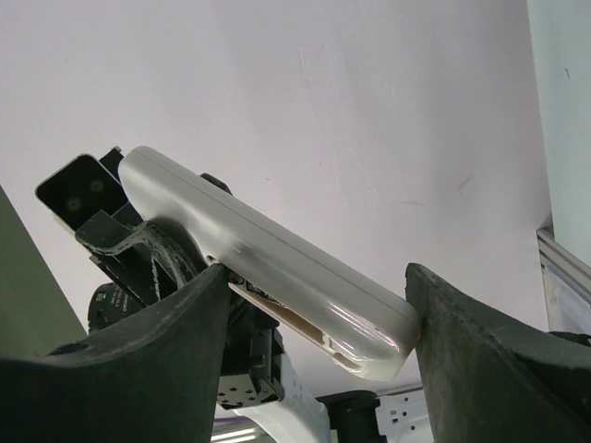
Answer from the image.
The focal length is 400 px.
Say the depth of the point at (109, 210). 27.4 centimeters
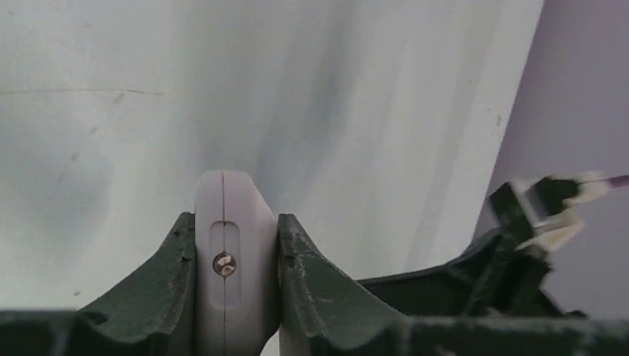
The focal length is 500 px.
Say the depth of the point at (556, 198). 33.5 centimeters
